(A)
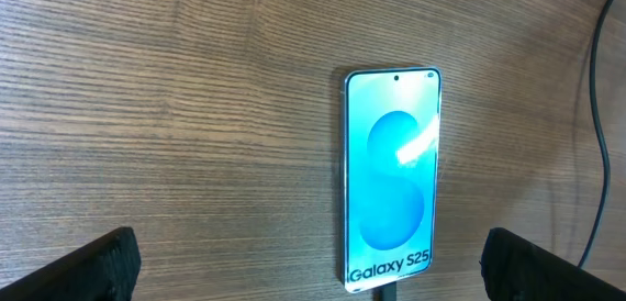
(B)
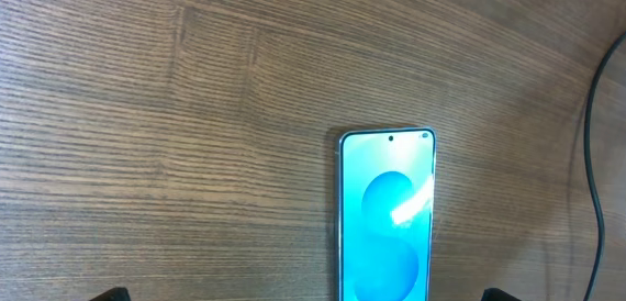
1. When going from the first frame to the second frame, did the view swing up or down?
Up.
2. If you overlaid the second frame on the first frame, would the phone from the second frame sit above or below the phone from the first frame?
Below.
